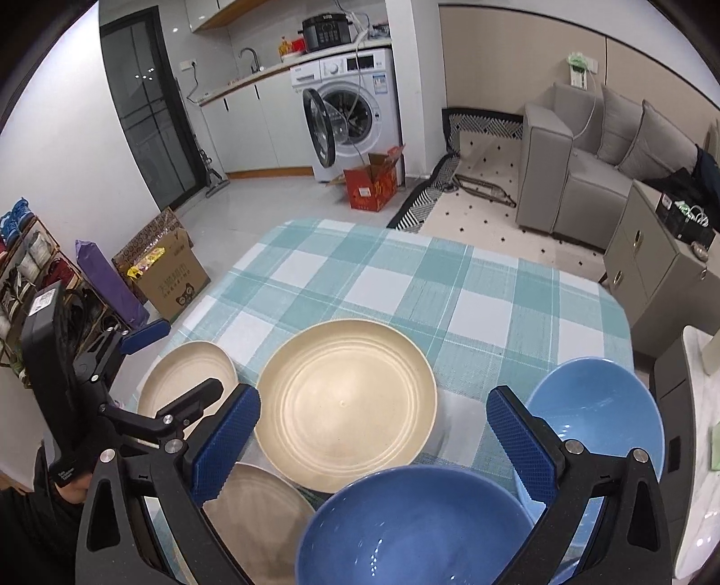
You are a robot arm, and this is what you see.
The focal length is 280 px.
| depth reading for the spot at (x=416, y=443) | 0.24 meters. |
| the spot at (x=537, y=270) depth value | 0.38 meters. |
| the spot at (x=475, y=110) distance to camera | 1.34 meters. |
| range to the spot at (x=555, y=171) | 0.83 meters. |
